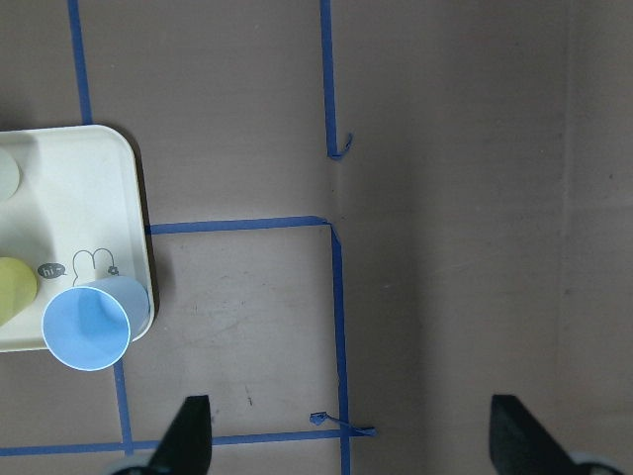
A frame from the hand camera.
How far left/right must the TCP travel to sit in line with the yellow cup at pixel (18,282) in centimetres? 30.2 centimeters left.
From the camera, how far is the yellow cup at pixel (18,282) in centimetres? ~43.7 centimeters.
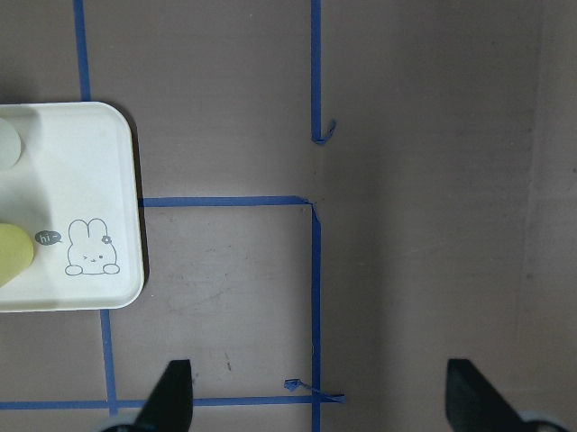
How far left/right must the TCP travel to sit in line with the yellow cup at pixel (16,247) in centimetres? 29.2 centimeters left.
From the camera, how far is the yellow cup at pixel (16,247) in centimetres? ~42.3 centimeters.
